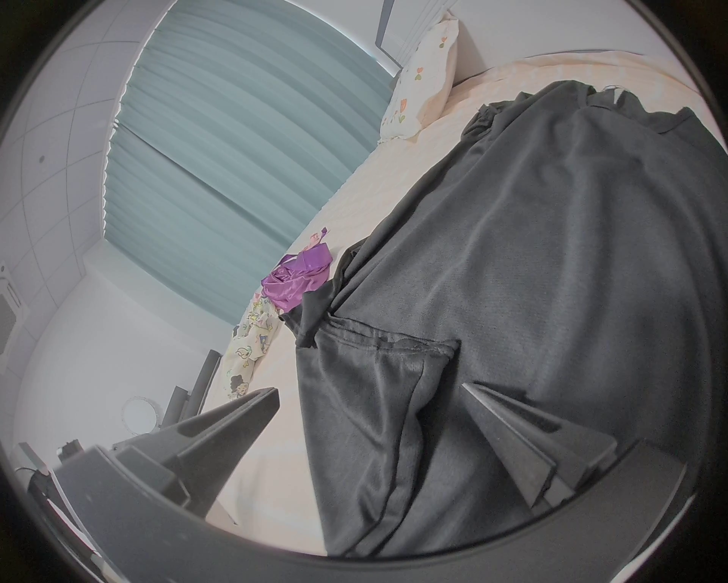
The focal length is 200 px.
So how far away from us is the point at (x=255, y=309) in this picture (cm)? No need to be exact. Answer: About 52 cm.
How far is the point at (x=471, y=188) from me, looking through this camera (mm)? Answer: About 163 mm.
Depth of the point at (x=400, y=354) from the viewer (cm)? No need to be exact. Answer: About 14 cm.
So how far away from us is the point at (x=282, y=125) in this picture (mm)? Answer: About 1100 mm.
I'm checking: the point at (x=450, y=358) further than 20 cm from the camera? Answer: No.
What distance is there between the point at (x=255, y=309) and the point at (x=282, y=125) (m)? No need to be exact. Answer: About 1.41 m.
